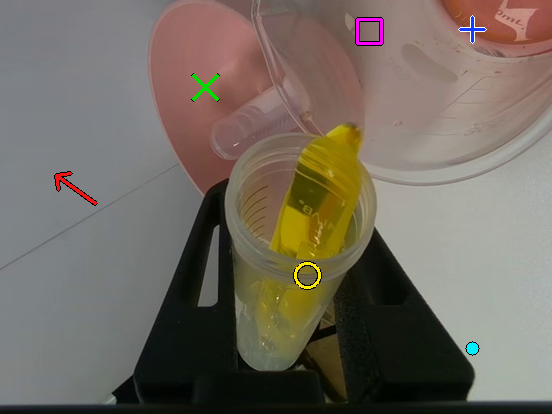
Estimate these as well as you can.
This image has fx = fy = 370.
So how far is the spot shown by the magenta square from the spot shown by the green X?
about 11.6 centimeters
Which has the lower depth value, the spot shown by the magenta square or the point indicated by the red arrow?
the spot shown by the magenta square
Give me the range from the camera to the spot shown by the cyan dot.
about 28.7 centimeters
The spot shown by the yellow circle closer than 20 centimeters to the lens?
yep
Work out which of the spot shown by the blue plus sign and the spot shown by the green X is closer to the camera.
the spot shown by the blue plus sign
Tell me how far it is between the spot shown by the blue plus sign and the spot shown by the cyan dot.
about 22.8 centimeters
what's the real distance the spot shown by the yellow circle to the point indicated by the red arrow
about 30.1 centimeters
